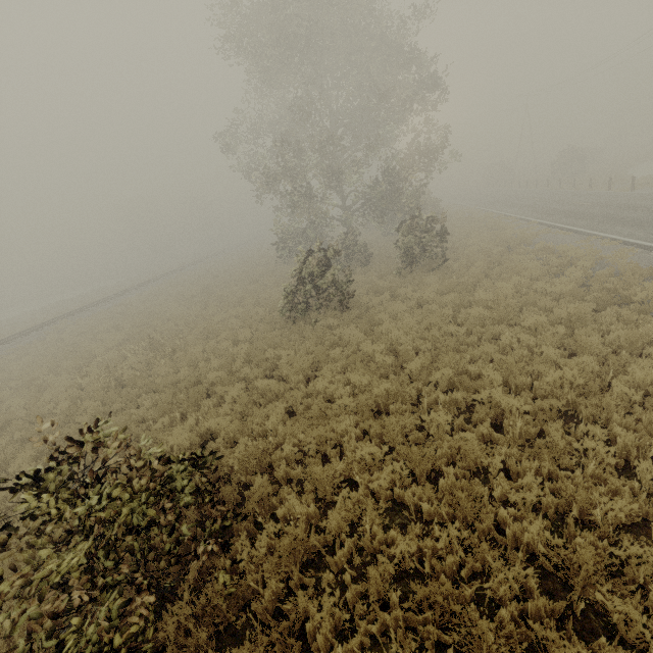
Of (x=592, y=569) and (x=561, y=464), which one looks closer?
(x=592, y=569)

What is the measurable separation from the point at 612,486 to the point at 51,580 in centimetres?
700

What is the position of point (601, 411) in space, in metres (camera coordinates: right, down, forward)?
(4.99, 1.55, 5.92)

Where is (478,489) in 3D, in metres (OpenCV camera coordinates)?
(2.45, 2.64, 5.29)

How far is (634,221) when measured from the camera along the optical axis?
51.9 ft

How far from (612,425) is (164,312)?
23646mm

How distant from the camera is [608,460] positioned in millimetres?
4961

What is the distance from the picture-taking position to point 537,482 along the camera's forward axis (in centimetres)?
500

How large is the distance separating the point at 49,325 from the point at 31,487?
29.8 meters

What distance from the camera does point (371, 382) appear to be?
8633 millimetres

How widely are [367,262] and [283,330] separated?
9.59 m

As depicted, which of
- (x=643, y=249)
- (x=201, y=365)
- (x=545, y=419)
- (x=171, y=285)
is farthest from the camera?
(x=171, y=285)

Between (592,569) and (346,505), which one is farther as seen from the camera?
(346,505)

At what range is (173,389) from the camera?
1091 cm

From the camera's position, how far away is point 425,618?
12.9ft

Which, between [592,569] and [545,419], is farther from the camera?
[545,419]

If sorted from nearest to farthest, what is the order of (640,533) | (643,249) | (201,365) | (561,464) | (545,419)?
(640,533)
(561,464)
(545,419)
(201,365)
(643,249)

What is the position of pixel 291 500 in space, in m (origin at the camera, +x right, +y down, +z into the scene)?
(-0.60, 2.98, 5.59)

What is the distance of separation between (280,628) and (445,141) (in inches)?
964

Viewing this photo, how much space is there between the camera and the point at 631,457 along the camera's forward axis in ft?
16.4
